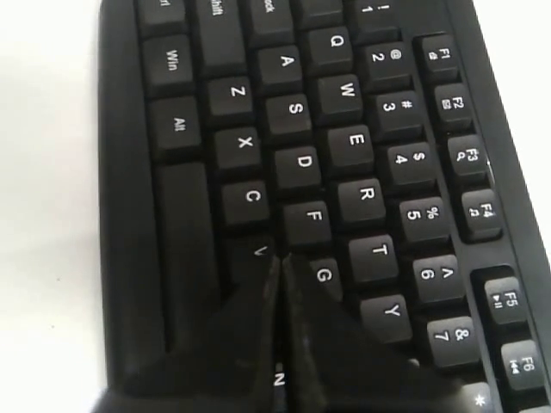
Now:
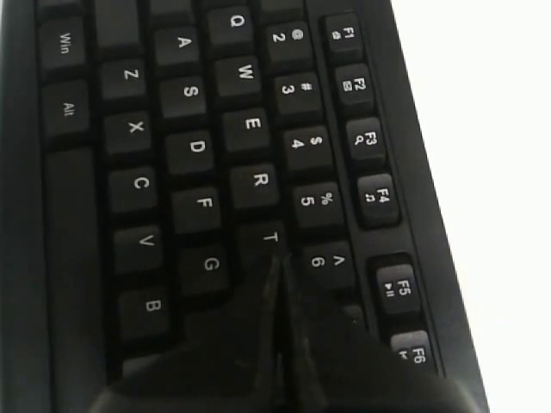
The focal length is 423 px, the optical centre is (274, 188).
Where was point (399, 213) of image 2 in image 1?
[501, 228]
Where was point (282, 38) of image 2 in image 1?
[381, 58]
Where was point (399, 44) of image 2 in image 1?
[491, 65]
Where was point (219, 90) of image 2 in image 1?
[323, 108]
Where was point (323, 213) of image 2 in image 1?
[430, 227]
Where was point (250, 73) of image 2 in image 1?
[352, 91]
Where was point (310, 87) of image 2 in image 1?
[410, 105]
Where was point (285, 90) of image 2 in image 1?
[386, 108]
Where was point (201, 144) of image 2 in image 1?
[308, 159]
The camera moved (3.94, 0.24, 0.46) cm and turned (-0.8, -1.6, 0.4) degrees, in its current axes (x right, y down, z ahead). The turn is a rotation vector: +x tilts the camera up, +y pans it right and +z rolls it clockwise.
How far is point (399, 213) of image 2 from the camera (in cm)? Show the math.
Same point in image 1: (501, 228)
Lens distortion: small
Corrected for the turn = (501, 228) rotated by (0.8, 1.6, -0.4) degrees = (516, 221)
Disparity in x = 516 − 399 = 117 px
Pixels from centre = 516 − 274 = 242 px
Depth = (focal length × move right − pixels from centre × move ahead) / disparity = (423 × 3.94 − 242 × 0.46) / 117 = (1666.62 − 111.32) / 117 = 1555.3 / 117 = 13.3 cm
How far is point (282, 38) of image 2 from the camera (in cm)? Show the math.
Same point in image 1: (381, 58)
Lens distortion: small
Corrected for the turn = (381, 58) rotated by (0.8, 1.6, -0.4) degrees = (393, 50)
Disparity in x = 393 − 282 = 111 px
Pixels from centre = 393 − 274 = 119 px
Depth = (focal length × move right − pixels from centre × move ahead) / disparity = (423 × 3.94 − 119 × 0.46) / 111 = (1666.62 − 54.74) / 111 = 1611.88 / 111 = 14.5 cm
